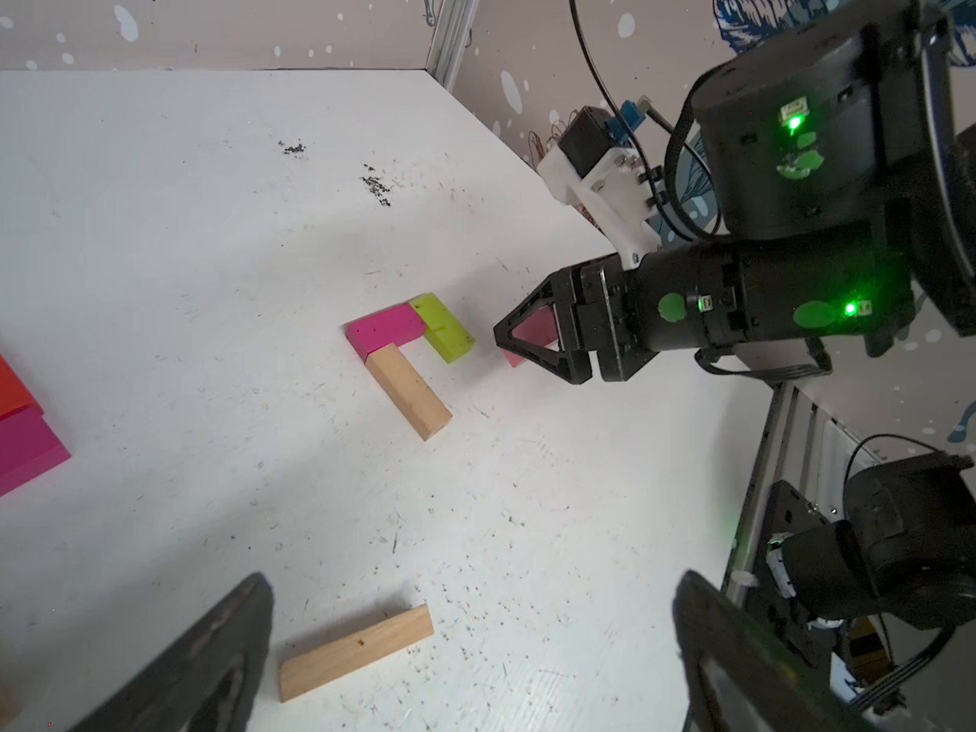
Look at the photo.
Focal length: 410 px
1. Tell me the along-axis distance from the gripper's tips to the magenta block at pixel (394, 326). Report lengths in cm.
About 25 cm, forward only.
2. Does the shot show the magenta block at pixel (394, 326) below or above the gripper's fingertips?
In the shot, the magenta block at pixel (394, 326) is above the gripper's fingertips.
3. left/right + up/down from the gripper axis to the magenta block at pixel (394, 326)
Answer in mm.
In the end effector's frame, pointing the fingers straight at the magenta block at pixel (394, 326) calls for a shift of 63 mm left and 44 mm down.
